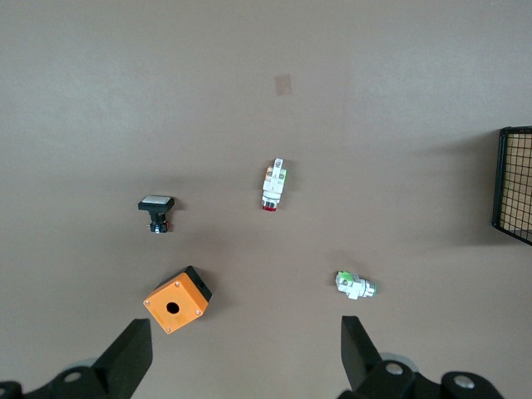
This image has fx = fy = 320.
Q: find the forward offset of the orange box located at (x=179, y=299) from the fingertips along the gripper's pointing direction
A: 0.349 metres
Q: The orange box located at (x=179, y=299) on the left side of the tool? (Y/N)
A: Y
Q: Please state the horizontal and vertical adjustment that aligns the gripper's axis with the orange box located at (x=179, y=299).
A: 0.135 metres left, then 0.126 metres down
